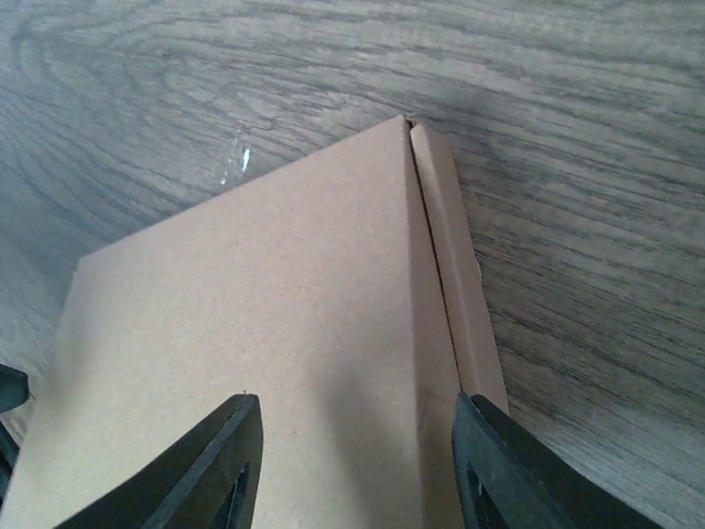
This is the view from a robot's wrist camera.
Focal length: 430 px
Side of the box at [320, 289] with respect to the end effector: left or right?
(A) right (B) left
(B)
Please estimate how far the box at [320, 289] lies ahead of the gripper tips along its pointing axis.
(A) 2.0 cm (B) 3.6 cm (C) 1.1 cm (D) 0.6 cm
(B)
